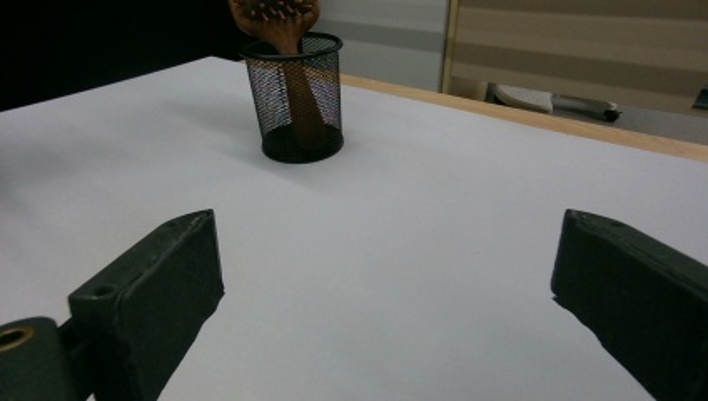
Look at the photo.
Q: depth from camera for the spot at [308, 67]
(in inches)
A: 11.5 inches.
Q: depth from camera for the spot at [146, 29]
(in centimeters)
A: Roughly 92.7 centimeters.
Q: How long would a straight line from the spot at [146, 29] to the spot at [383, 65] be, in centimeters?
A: About 97.9 centimeters apart.
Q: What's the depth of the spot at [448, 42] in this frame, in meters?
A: 1.426 meters or so.
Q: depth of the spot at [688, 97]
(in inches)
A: Its depth is about 43.0 inches.
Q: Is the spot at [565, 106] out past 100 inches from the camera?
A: No
